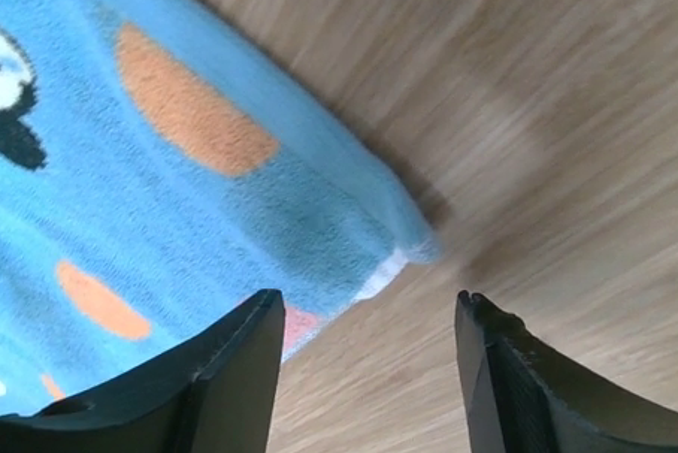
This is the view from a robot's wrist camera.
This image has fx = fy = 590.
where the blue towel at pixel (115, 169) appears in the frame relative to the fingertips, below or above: Above
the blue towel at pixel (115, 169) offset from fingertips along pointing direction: 0.040m
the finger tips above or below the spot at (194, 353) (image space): Above
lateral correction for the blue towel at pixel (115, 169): Left: 0.074m
